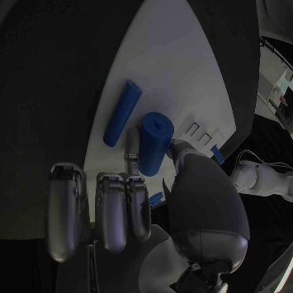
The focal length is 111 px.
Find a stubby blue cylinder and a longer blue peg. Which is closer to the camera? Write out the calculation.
Stubby blue cylinder: pixel (154, 142), depth: about 10.4 cm
Longer blue peg: pixel (121, 112), depth: about 8.1 cm
Depths: 8.1 < 10.4
Answer: longer blue peg
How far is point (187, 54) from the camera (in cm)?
8.2
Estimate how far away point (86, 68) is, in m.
0.06
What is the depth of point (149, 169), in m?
0.13
